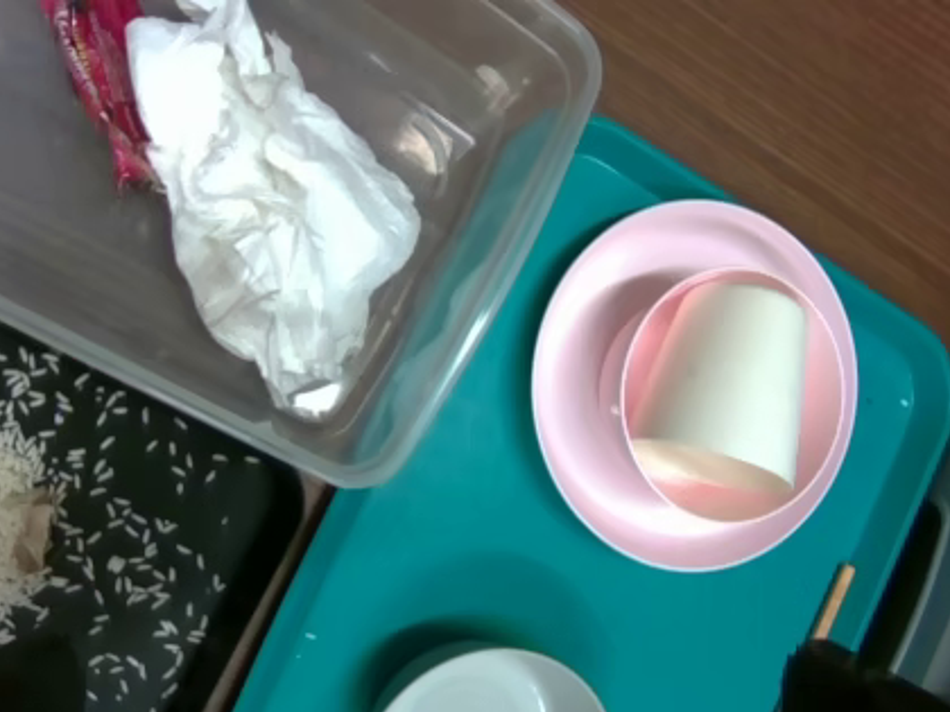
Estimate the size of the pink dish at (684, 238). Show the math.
Physical size ~ 18.8 cm
Edge pixels: (694, 202), (694, 570)
Size in pixels = 570 - 202 = 368 px
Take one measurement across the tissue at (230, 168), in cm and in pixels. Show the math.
Physical size ~ 13.9 cm
Edge pixels: (130, 50), (366, 327)
Size in pixels = sqrt((366 - 130)**2 + (327 - 50)**2) = 364 px
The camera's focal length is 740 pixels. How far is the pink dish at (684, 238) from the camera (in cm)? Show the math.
Distance = focal length * physical size / size in pixels = 740 * 18.8 / 368 = 37.8 cm
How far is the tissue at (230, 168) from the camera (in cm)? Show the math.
Distance = focal length * physical size / size in pixels = 740 * 13.9 / 364 = 28.3 cm
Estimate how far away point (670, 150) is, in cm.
38.4
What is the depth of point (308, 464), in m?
0.246
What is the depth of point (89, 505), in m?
0.316
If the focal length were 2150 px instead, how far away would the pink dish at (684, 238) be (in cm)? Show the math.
Distance = focal length * physical size / size in pixels = 2150 * 18.8 / 368 = 109.8 cm
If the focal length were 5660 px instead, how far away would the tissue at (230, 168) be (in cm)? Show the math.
Distance = focal length * physical size / size in pixels = 5660 * 13.9 / 364 = 216.1 cm
